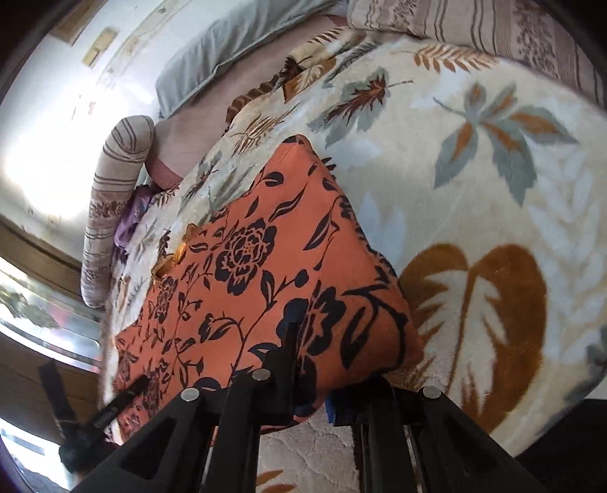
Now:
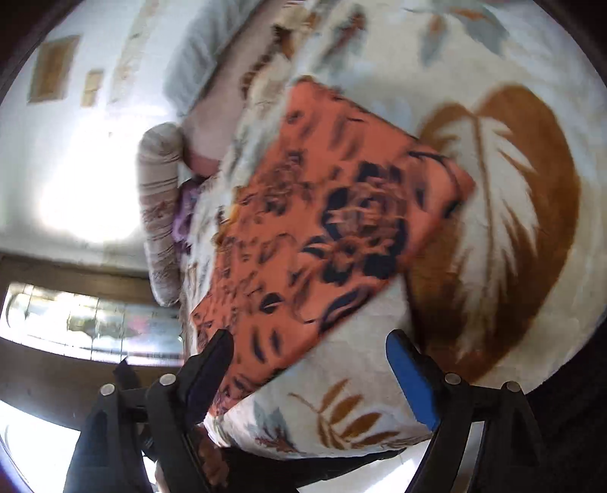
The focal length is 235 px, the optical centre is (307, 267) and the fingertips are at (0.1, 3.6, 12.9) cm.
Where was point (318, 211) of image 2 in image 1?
[273, 316]
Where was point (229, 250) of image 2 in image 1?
[167, 292]
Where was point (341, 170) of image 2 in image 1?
[308, 281]
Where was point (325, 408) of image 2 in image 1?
[257, 485]
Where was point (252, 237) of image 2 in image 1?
[196, 298]
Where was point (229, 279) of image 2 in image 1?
[162, 325]
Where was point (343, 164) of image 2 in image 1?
[313, 275]
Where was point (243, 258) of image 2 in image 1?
[182, 315]
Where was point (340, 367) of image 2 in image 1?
[275, 460]
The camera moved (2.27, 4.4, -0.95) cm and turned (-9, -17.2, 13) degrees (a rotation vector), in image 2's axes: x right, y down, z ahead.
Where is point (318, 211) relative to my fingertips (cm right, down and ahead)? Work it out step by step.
In image 1: (273, 316)
Lens distortion: small
Without the rotation = (273, 316) rotated by (9, 17.2, -13) degrees = (351, 277)
Shift in y = 277 - 211 = 66 px
Pixels from centre = 277 - 267 = 10 px
Depth = (focal length * move down - pixels from centre * move ahead) / shift = (235 * 4.4 - 10 * (-0.95)) / 66 = (1034 - (-9.5)) / 66 = 1043.5 / 66 = 15.8 cm
Right of the camera = (x - centre x) * depth / focal length = (318 - 307) * 15.8 / 235 = 0.7 cm
Down from the camera = (y - centre y) * depth / focal length = (211 - 267) * 15.8 / 235 = -3.8 cm
From the fingertips = (right, down, depth) - fingertips = (0.7, -3.8, 15.8) - (0.1, 3.6, 12.9) = (0.6, -7.4, 2.9) cm
Between the fingers? no
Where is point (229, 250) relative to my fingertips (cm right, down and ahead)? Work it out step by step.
In image 1: (167, 292)
Lens distortion: too large to triangulate
Depth by eye: about 33.0 cm
Right of the camera: about -11.5 cm
Down from the camera: about -2.4 cm
From the fingertips = (right, down, depth) - fingertips = (-11.5, -2.4, 33.0) - (0.1, 3.6, 12.9) = (-11.6, -6.0, 20.1) cm
Between the fingers? no
